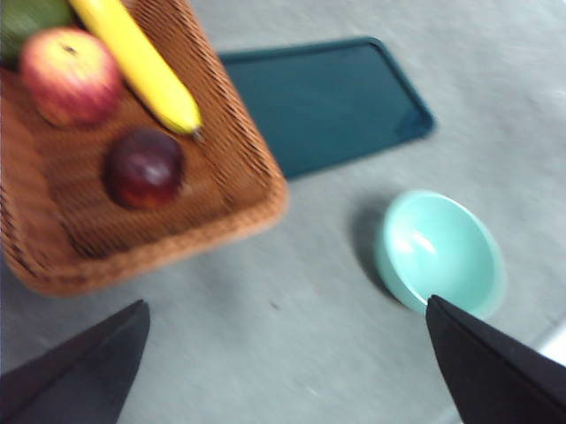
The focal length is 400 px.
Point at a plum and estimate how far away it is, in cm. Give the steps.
Location: (145, 166)
Edges: (140, 208), (146, 128)
Apparent span = sqrt((146 - 140)^2 + (208 - 128)^2) = 80 px
Actual span ≈ 6.0 cm
Depth = focal length * actual span / apparent span = 400 * 6.0 / 80 = 30.0 cm
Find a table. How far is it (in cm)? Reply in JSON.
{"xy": [266, 354], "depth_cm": 32.8}
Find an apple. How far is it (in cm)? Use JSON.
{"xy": [69, 74], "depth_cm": 29.3}
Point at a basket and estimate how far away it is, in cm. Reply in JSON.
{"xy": [256, 181], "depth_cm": 33.8}
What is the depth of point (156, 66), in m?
0.351
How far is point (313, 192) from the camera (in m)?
0.414
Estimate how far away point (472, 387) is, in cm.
9.7
